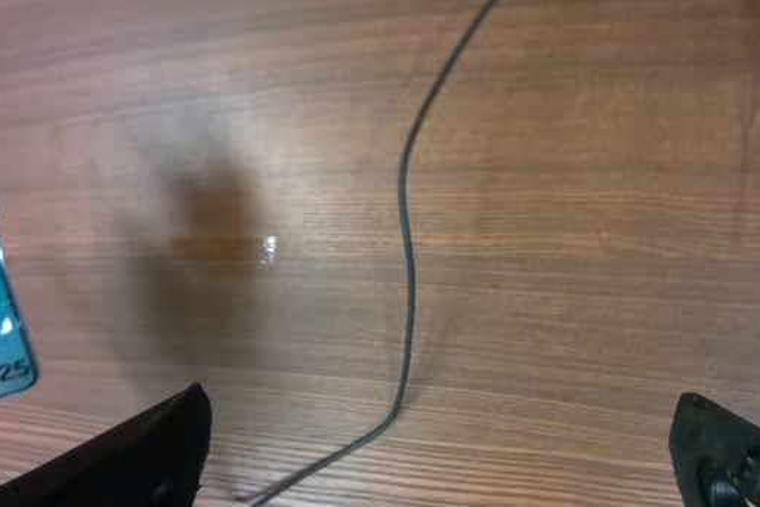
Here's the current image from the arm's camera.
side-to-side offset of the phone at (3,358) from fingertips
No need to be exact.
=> From here, 23 cm left.
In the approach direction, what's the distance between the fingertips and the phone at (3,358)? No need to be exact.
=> 13 cm or so.
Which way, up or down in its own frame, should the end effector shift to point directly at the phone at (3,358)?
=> Move the gripper down.
